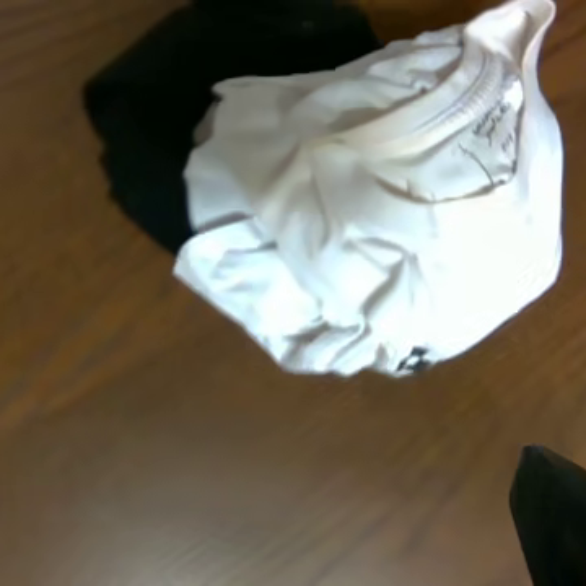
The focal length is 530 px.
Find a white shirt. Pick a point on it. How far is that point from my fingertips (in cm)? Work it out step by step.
Where the fingertips would meet: at (251, 484), depth ≈ 9.5 cm
White shirt: at (375, 170), depth ≈ 23.2 cm
Ahead = object depth - fingertip depth = 23.2 - 9.5 = 13.7 cm
Right of the fingertips ≈ 5.4 cm
Down from the fingertips ≈ -8.8 cm
Total distance = √(ahead² + right² + down²) = √(13.7² + 5.4² + (-8.8)²) = 17.2 cm
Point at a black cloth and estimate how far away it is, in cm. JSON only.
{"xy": [222, 39], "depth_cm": 31.8}
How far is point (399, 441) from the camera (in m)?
0.32
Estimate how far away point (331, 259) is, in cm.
24.1
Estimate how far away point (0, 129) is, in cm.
33.0
